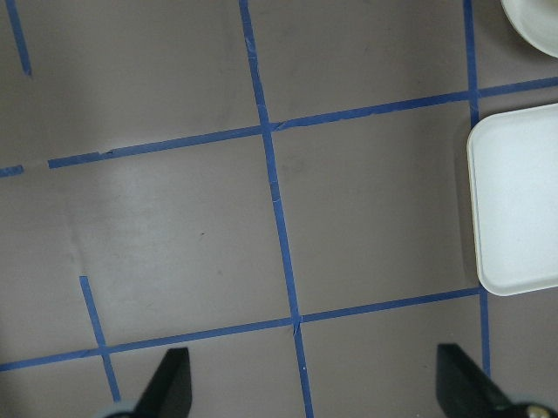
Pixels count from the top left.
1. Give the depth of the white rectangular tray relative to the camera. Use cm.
Estimated at 47.1cm.
